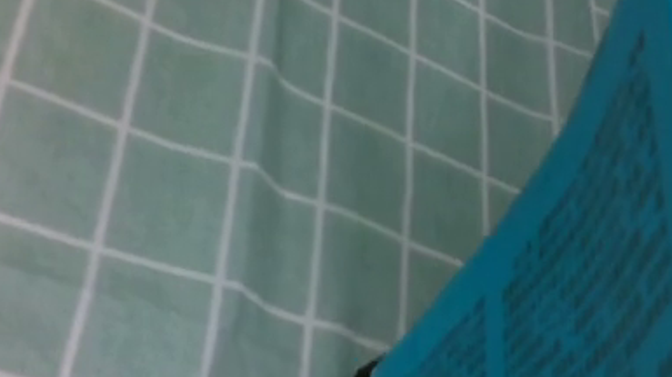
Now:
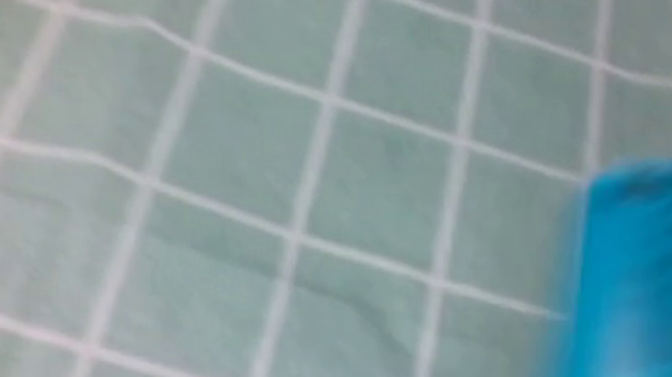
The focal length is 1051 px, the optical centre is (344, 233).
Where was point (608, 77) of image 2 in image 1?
[153, 35]
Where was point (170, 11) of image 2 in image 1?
out of view
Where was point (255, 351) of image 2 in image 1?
out of view
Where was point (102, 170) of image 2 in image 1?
out of view
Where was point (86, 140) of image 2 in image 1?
out of view
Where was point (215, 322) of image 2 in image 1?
out of view
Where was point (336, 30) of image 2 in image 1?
out of view
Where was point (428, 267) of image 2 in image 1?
out of view
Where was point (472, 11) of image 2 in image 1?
out of view
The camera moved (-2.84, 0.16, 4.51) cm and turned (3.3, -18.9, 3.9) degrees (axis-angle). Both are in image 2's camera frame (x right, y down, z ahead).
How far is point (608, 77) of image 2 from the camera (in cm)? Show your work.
In image 1: (153, 35)
Lens distortion: small
Corrected for the turn = (153, 35) rotated by (-3.3, 18.9, -3.9) degrees = (492, 100)
Shift in x = 492 - 608 = -116 px
Pixels from centre = 492 - 344 = 148 px
Depth = (focal length * move right - pixels from centre * move ahead) / shift = (1051 * (-2.84) - 148 * 4.51) / (-116) = (-2984.84 - 667.48) / (-116) = -3652.32 / (-116) = 31.5 cm
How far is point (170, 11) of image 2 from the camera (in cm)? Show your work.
In image 1: out of view, so can't triangulate
Estimated depth ~ 29.7 cm
